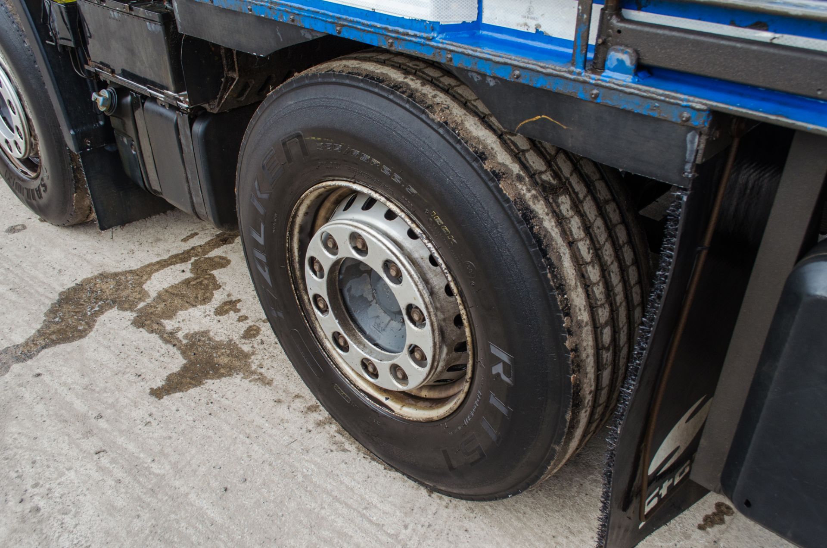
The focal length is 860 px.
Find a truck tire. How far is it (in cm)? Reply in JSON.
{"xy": [438, 273], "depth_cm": 187.4}
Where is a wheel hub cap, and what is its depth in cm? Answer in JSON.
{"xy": [383, 299], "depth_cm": 214.9}
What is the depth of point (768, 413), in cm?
149.3
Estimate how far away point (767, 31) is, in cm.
126.4
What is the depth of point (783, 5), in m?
1.23
